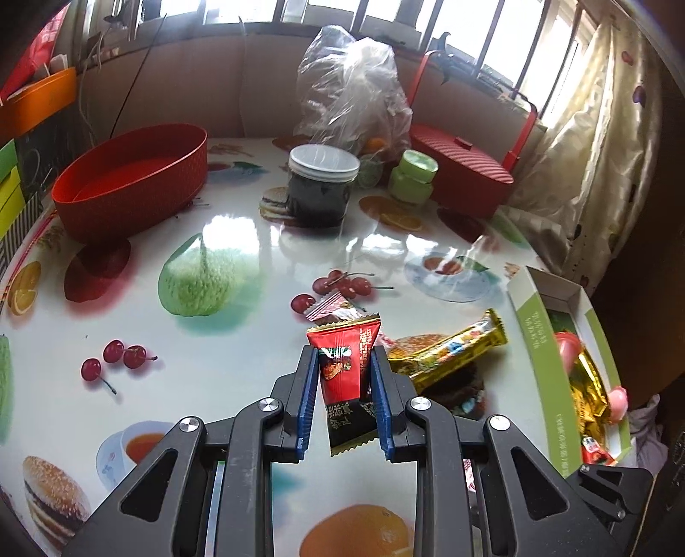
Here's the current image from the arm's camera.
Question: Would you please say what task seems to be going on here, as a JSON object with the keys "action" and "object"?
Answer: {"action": "picking up or holding with a gripper", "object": "small red and black wrapped snack"}

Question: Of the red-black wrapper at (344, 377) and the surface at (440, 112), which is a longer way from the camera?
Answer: the surface at (440, 112)

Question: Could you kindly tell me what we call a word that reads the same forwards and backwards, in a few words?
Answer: A palindrome

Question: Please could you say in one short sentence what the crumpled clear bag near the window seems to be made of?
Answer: It seems to be made of thin, transparent plastic.

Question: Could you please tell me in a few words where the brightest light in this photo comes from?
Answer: The window at the back

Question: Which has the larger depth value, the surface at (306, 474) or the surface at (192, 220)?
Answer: the surface at (192, 220)

